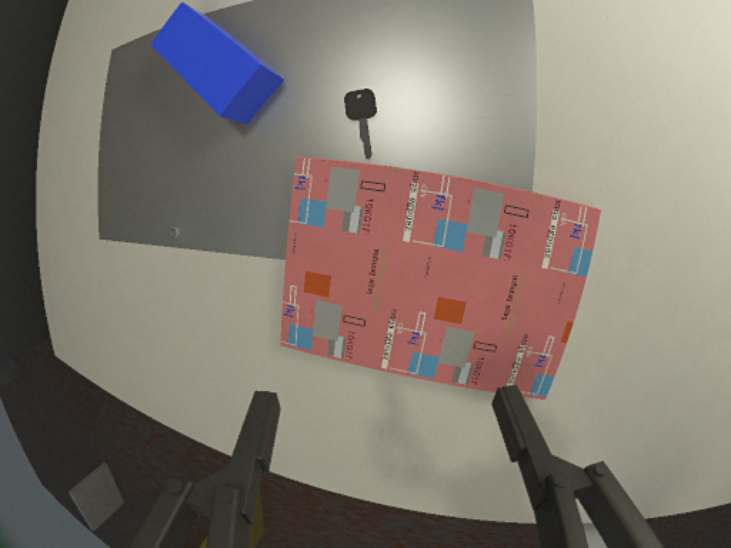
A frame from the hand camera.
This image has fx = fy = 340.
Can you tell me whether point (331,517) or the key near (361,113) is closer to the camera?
the key near (361,113)

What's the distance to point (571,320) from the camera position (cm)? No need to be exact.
23cm

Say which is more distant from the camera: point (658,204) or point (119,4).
point (119,4)

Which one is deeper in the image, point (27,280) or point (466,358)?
point (27,280)

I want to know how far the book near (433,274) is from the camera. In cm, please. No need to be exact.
25cm

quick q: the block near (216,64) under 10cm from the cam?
no

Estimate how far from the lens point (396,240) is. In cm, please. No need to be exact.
25cm

